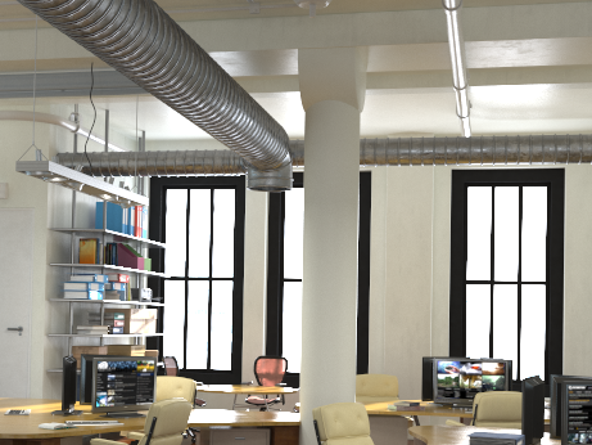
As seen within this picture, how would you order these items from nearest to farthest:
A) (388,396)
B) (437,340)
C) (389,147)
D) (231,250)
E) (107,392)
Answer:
(107,392)
(389,147)
(388,396)
(437,340)
(231,250)

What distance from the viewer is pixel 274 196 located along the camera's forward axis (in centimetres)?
1766

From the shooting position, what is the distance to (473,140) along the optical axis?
13.0 meters

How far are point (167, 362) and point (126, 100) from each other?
3.87 meters

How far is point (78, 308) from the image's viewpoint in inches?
601

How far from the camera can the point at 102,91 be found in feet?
37.0

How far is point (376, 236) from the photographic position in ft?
56.4

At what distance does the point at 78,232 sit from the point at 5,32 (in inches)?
158

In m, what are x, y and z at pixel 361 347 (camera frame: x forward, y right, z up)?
(17.25, 0.96, -1.89)

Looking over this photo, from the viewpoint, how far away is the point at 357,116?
1081 centimetres

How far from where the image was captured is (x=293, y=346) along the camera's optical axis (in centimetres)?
2375

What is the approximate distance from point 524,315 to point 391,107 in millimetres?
10707

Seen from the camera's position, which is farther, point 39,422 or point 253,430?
point 253,430

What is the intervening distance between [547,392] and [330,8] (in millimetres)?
8484

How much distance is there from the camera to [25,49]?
35.8 ft

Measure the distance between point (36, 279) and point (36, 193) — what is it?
1.09m

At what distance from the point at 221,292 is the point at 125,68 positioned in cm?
1616

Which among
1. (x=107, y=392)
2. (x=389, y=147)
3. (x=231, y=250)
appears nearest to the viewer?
(x=107, y=392)

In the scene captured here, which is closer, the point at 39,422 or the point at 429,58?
the point at 39,422

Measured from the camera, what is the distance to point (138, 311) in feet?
52.2

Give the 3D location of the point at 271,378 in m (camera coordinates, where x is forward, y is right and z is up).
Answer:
(16.48, -0.36, -2.26)

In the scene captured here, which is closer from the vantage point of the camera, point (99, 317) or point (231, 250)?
point (99, 317)

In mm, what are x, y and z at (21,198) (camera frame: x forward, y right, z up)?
(14216, -3490, 306)
